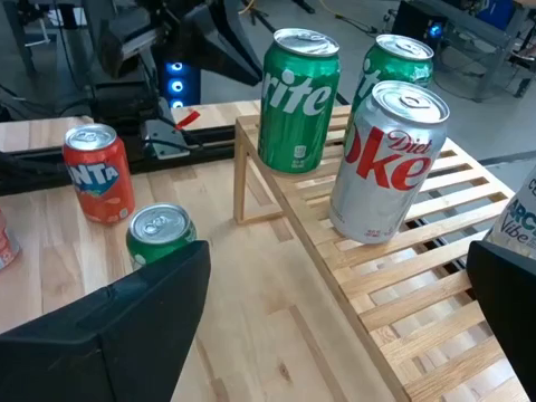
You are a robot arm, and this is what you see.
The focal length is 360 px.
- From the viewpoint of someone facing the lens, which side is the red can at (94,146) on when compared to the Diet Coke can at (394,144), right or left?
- Right.
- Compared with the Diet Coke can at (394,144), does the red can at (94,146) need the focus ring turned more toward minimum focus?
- No.
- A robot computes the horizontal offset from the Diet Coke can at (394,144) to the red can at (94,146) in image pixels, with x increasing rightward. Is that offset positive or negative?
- Negative.
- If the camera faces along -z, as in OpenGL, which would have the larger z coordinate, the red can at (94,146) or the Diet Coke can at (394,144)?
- The Diet Coke can.
